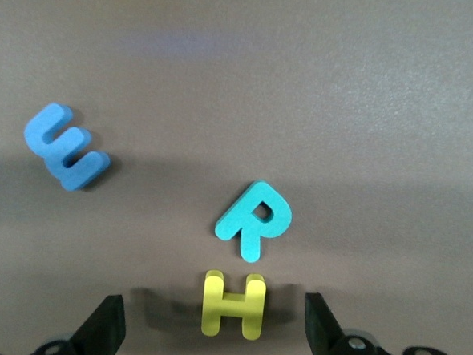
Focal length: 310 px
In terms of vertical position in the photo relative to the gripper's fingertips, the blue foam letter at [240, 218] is further up.
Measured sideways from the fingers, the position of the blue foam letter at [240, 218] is 1.3 centimetres right.
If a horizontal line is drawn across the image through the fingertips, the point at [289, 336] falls below it.
